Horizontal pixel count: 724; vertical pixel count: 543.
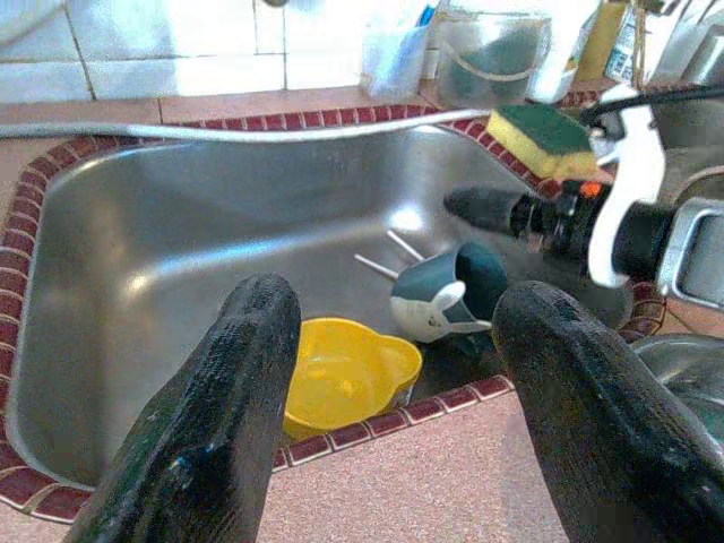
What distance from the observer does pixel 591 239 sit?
0.911 feet

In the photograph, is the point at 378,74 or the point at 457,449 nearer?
the point at 457,449

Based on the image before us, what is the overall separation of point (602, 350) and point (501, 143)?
412mm

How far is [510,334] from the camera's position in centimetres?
10.0

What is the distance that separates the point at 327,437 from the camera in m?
0.212

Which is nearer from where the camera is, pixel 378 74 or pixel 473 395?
pixel 473 395

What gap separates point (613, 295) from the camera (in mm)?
335

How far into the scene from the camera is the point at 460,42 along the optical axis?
0.454m

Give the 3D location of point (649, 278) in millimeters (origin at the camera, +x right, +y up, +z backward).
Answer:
(167, -5, -267)

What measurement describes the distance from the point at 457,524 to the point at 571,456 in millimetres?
136

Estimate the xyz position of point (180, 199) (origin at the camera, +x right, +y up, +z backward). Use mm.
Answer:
(-180, 69, -441)

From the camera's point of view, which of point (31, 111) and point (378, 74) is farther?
point (378, 74)

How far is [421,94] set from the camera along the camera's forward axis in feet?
1.694

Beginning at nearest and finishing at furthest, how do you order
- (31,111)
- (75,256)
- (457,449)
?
(457,449) < (75,256) < (31,111)

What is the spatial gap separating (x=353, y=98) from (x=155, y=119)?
0.671ft

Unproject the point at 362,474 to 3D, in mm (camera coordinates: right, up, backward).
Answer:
(-2, -89, -198)

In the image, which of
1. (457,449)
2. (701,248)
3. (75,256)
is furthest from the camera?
(75,256)

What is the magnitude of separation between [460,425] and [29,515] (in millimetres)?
181

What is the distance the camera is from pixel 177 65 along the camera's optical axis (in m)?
0.446

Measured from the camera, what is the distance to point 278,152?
45.0 cm

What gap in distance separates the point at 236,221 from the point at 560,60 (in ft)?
1.328

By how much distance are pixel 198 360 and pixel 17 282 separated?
26.5 centimetres

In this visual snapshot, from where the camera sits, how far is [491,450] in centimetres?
21.2
